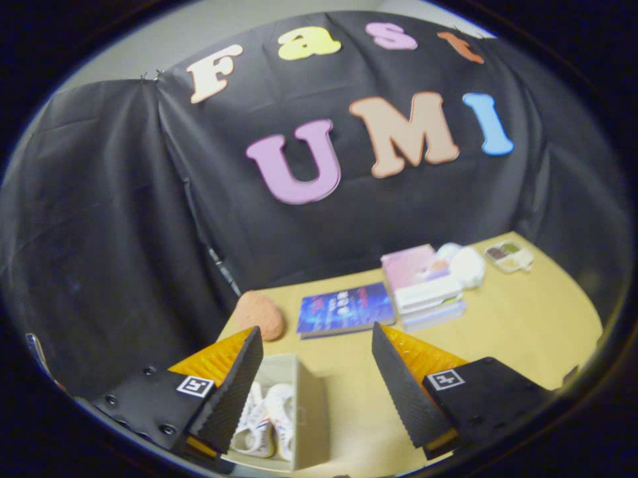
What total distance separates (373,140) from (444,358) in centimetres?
74.0

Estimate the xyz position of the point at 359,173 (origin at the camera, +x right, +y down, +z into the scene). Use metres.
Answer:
(0.140, -0.258, 0.710)

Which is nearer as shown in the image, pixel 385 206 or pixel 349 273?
pixel 385 206

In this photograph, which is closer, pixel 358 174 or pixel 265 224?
pixel 358 174

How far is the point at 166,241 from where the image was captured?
0.693 m

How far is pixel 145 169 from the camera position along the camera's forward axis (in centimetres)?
60.9

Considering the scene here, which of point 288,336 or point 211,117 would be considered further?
point 211,117

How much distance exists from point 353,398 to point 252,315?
0.369m

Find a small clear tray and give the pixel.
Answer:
(508,255)

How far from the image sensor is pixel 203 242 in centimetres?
85.6

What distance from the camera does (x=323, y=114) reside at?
2.069ft

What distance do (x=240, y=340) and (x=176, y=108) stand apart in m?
1.059

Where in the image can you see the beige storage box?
[312,411]

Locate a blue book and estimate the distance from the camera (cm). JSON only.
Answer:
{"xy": [345, 309], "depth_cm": 56.6}

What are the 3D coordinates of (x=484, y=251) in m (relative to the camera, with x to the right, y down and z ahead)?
(0.589, 0.045, 0.611)

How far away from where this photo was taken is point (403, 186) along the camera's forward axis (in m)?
0.708

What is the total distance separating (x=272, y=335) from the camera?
53.2 cm

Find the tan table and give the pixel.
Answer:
(518,332)

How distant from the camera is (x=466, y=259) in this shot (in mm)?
477

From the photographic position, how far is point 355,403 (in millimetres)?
306

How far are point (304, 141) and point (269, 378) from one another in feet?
2.594
